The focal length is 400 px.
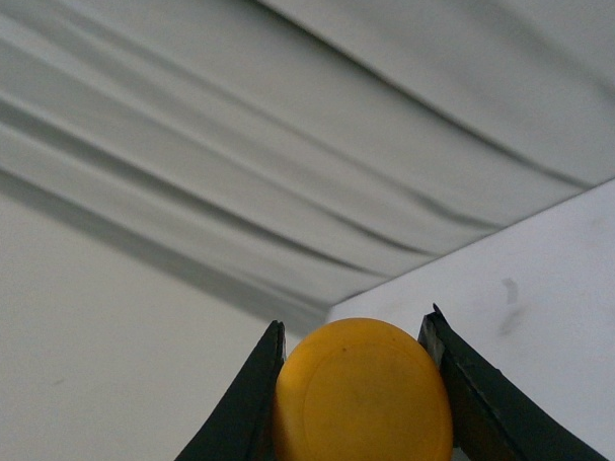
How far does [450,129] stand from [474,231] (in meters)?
0.189

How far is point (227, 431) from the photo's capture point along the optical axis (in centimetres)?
6.4

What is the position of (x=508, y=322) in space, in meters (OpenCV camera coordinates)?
(0.211, 0.097, 0.421)

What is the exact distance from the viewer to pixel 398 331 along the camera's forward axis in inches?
3.37

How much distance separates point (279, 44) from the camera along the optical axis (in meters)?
0.334

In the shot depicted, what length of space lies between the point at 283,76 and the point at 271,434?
33.3 cm

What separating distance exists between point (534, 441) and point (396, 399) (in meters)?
0.024

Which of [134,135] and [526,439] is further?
[134,135]

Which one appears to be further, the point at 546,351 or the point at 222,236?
the point at 222,236

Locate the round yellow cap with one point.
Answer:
(361,398)

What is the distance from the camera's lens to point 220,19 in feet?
1.061

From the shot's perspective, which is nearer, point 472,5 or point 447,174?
point 472,5

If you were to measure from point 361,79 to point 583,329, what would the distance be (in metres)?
0.286

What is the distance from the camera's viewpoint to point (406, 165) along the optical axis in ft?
1.377

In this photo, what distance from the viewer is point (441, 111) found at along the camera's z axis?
1.143ft

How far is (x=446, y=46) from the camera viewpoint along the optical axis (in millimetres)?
301

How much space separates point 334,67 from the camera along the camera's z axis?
0.344 m

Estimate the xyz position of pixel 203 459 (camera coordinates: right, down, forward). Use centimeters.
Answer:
(-1.6, 3.4, 5.9)
